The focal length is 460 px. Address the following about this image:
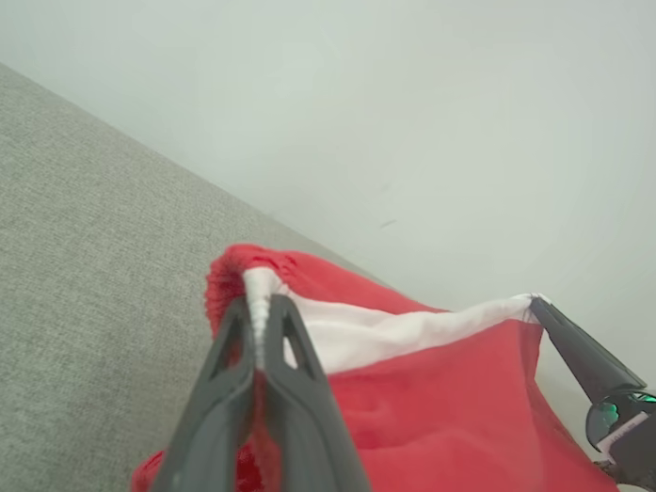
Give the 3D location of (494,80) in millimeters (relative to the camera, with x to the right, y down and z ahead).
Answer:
(169, -169, 514)

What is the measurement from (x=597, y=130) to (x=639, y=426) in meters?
0.40

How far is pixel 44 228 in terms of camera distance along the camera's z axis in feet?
0.59

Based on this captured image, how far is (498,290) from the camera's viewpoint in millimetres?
651

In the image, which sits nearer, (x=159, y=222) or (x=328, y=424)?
(x=328, y=424)

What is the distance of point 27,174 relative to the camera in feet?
0.66

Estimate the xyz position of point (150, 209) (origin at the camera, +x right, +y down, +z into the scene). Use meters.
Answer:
(-0.099, -0.021, 0.246)

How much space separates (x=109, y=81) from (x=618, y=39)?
0.51 meters

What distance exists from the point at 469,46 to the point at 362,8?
0.11 m

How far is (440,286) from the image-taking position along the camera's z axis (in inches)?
25.01

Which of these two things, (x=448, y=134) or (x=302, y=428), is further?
(x=448, y=134)

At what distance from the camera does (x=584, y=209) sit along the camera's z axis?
2.000 feet

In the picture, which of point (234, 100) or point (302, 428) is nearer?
point (302, 428)

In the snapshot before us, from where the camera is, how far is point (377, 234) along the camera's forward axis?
1.910 ft

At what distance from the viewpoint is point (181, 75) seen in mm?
454

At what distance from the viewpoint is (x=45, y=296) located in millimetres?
153

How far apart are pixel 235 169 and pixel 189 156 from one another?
53 mm

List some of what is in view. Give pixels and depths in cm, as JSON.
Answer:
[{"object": "pale wall", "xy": [403, 81], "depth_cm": 49.9}]
